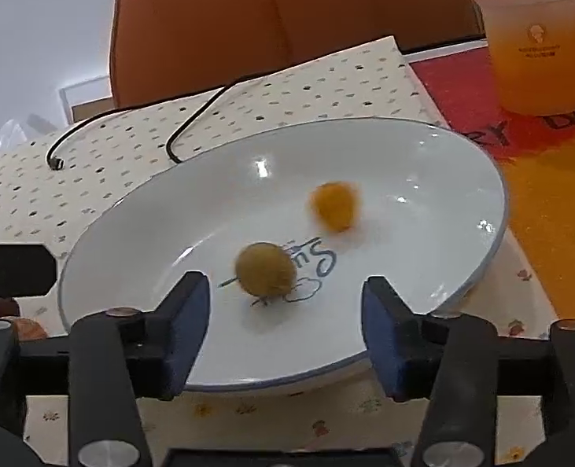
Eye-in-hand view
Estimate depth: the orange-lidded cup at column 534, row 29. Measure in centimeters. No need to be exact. 33 cm.
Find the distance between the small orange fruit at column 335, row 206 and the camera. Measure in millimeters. 286 mm.
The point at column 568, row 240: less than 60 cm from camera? Yes.
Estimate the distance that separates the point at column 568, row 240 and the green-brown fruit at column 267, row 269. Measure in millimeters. 139 mm.
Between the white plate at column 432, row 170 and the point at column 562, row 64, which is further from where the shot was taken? The point at column 562, row 64.
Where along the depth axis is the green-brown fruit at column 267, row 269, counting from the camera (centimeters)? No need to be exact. 25 cm.
